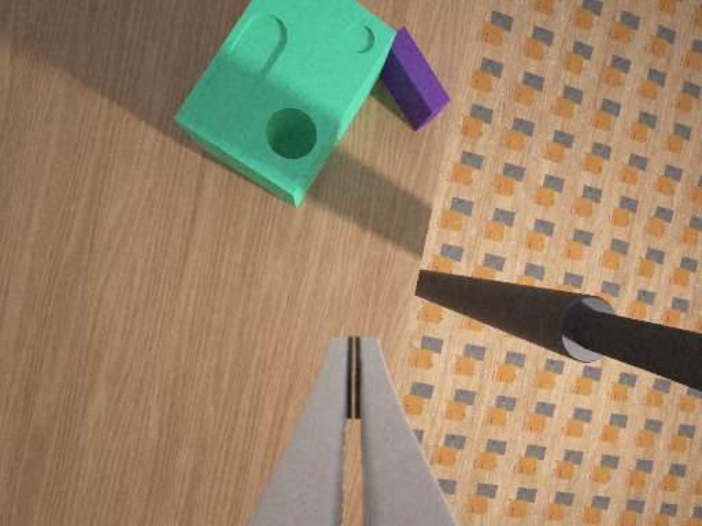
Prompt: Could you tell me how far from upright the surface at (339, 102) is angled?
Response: Roughly 90°.

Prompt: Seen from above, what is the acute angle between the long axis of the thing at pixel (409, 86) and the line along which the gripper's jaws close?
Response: Roughly 54°.

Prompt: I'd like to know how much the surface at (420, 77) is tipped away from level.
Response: Roughly 1°.

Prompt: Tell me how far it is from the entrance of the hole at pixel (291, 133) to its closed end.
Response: Roughly 2.2 inches.

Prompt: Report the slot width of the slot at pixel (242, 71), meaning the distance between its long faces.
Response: Roughly 1.4 inches.

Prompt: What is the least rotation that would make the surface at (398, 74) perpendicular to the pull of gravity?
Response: Roughly 89°.

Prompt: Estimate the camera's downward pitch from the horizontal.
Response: Roughly 82°.

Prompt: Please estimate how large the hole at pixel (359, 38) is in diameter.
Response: Roughly 1.1 inches.

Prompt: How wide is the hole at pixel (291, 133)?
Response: Roughly 1.8 inches.

